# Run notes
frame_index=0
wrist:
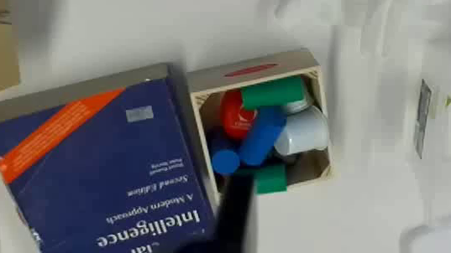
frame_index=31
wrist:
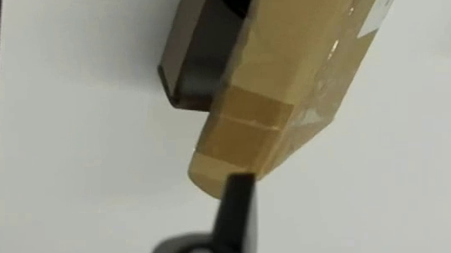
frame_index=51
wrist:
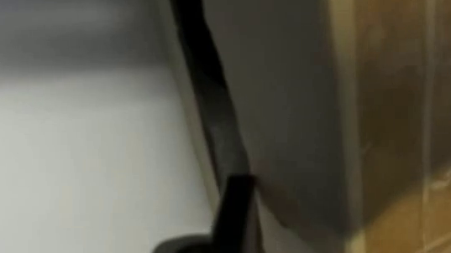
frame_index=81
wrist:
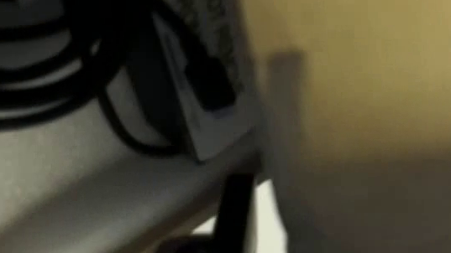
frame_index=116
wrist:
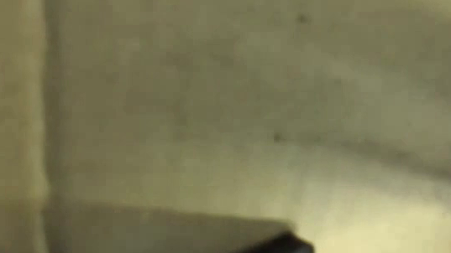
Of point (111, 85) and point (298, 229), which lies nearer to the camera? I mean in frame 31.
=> point (111, 85)
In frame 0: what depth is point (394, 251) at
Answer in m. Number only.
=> 0.792
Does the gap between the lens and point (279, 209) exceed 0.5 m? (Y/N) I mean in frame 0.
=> Y.
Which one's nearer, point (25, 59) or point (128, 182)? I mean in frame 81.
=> point (25, 59)
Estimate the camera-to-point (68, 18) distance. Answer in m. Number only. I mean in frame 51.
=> 0.182
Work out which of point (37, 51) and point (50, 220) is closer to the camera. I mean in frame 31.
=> point (37, 51)
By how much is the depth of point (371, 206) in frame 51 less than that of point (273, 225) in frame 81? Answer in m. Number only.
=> 0.218
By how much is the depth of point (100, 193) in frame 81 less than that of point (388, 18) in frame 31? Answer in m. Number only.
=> 0.234
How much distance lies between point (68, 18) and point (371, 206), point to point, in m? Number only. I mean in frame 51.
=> 0.102
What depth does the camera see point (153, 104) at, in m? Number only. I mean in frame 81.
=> 0.236
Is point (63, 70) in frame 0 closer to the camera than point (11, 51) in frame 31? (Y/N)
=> N.
